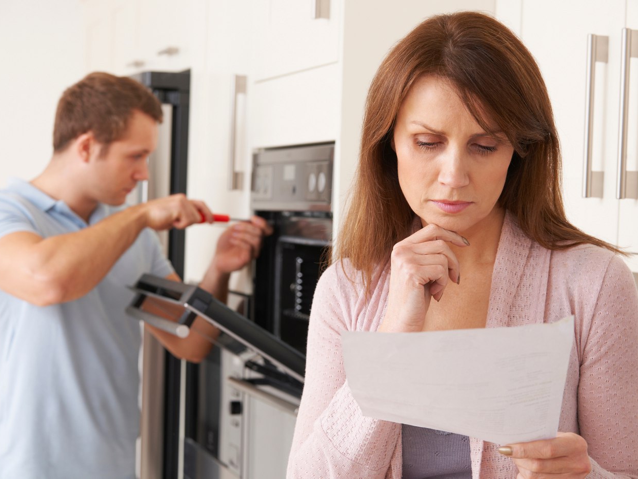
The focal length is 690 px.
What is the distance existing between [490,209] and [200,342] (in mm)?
1161

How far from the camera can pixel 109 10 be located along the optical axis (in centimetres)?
251

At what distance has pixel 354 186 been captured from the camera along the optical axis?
1.03 meters

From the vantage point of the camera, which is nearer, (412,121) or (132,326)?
(412,121)

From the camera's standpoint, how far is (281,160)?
152cm

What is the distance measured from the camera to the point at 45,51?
305 centimetres

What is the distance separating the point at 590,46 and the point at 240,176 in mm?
902

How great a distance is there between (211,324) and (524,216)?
0.79 metres

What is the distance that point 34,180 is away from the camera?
5.61ft

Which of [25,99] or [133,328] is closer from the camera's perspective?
[133,328]

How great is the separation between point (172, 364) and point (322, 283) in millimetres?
1112

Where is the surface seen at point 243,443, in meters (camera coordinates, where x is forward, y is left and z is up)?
(1.64, 0.18, -0.48)

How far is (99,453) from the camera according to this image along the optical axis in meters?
1.63

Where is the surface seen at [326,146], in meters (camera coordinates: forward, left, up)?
(1.37, -0.02, 0.18)

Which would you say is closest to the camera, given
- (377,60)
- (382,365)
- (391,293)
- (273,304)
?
(382,365)

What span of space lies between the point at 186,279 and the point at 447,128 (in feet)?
4.40

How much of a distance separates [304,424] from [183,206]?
0.83 metres

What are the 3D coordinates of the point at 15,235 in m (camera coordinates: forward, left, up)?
(1.45, 0.63, 0.01)

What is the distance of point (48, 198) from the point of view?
5.33 feet

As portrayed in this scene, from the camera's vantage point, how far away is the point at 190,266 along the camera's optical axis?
1.99 metres

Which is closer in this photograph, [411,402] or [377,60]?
[411,402]

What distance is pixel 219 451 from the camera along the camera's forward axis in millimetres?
1767

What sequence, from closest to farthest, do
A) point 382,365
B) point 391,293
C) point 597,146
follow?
point 382,365
point 391,293
point 597,146
